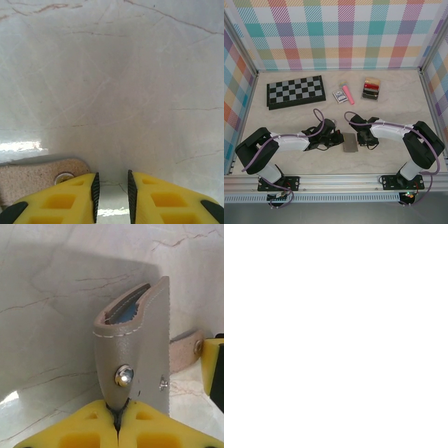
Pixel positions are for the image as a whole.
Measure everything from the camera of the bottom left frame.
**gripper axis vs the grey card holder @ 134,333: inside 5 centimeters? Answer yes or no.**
yes

